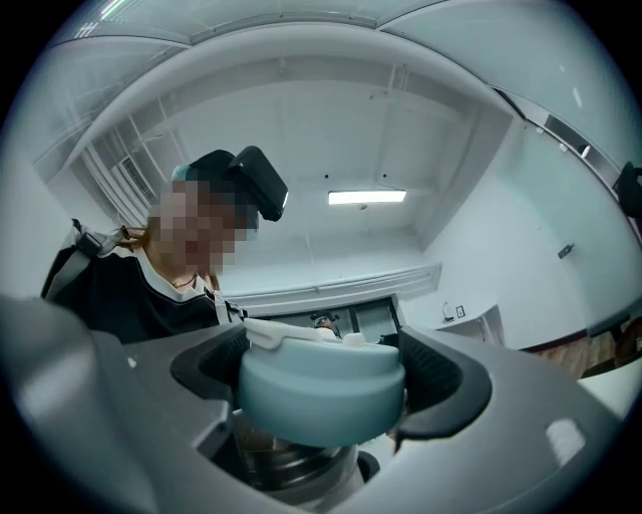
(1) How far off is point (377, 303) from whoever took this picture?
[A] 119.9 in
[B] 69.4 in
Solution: A
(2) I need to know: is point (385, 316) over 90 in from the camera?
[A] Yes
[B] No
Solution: A
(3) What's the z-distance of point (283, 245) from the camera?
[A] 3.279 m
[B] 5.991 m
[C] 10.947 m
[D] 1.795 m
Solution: A
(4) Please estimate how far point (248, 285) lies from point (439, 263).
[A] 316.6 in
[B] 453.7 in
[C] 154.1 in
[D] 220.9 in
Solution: C
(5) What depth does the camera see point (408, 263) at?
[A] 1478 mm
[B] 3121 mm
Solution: B
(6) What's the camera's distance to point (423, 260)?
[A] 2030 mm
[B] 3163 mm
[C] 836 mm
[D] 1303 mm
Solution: B
